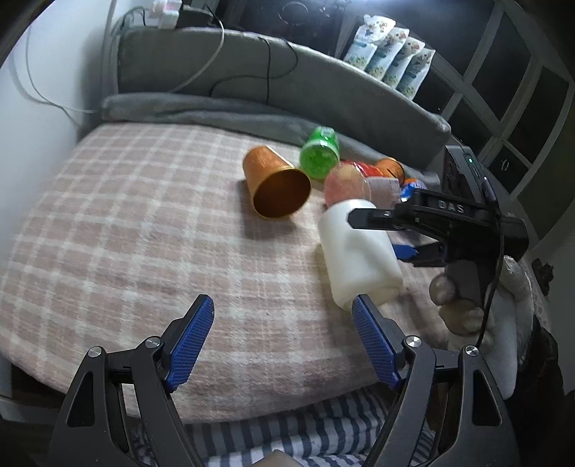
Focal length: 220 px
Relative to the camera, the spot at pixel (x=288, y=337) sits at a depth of 0.176m.
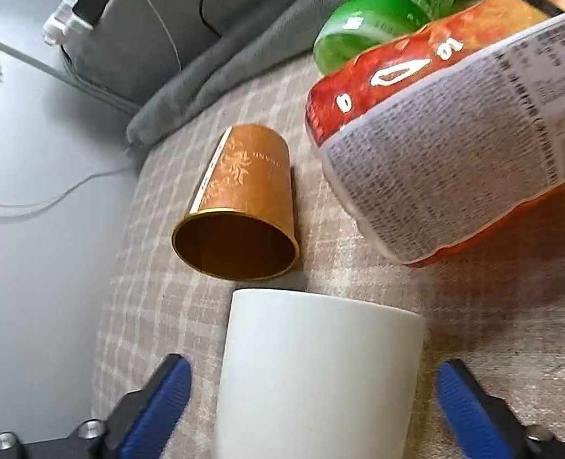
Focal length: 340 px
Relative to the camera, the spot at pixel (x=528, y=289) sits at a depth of 0.103m.
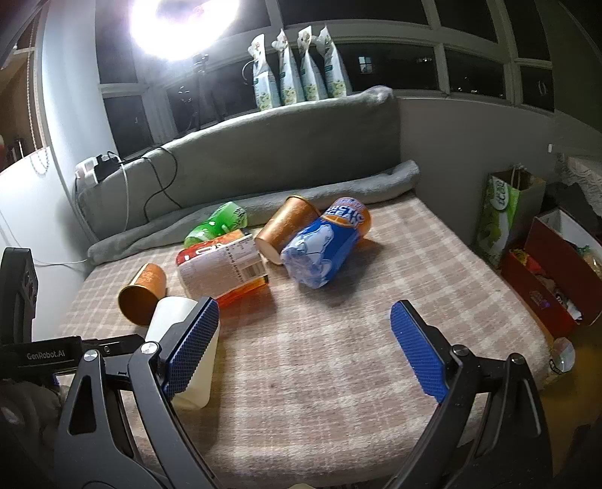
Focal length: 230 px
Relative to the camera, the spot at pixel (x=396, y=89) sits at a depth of 0.976m.
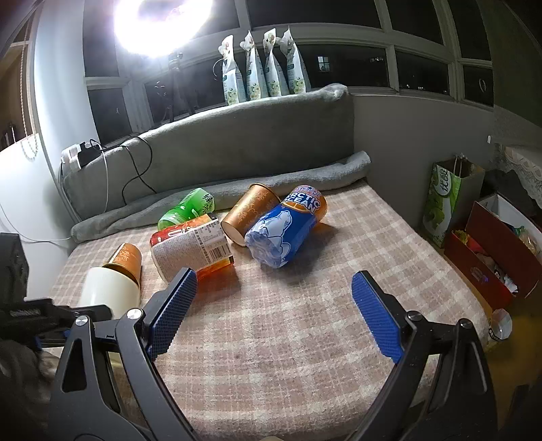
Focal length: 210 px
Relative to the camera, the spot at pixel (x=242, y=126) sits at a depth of 0.386m.
